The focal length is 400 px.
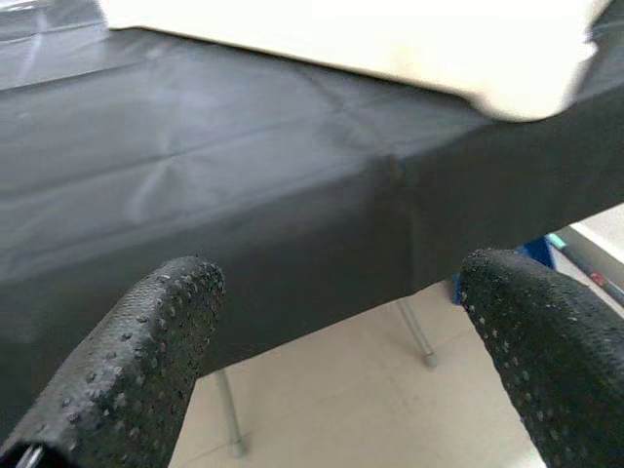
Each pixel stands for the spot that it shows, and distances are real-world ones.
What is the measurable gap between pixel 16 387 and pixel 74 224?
93 mm

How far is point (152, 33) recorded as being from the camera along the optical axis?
0.428 m

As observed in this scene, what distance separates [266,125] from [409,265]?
13.9cm

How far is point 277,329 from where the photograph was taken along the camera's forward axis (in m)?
0.254

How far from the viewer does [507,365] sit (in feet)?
0.261

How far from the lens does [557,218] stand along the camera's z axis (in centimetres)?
29.4

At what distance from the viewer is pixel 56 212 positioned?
21.9 centimetres

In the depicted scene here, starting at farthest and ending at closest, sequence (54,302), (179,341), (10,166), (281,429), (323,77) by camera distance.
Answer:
(281,429)
(323,77)
(10,166)
(54,302)
(179,341)

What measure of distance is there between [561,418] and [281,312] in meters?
0.195

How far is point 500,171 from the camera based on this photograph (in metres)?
0.255

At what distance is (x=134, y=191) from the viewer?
8.97 inches

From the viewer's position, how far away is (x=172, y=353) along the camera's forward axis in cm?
7.0

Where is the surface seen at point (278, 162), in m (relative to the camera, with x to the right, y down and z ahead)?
(-0.021, -0.042, 0.241)

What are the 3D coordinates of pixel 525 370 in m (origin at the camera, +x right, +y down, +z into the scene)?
(0.041, 0.027, 0.074)

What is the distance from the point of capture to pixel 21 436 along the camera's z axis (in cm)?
5.0

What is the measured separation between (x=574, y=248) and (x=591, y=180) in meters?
0.858

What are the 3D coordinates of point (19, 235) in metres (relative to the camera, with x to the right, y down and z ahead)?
(-0.156, 0.003, 0.207)

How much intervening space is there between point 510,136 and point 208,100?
219 mm

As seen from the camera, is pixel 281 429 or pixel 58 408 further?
pixel 281 429

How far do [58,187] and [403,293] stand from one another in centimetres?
23.4

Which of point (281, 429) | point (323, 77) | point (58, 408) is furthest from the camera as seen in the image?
point (281, 429)

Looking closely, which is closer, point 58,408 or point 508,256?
point 58,408

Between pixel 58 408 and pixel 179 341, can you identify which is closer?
pixel 58 408
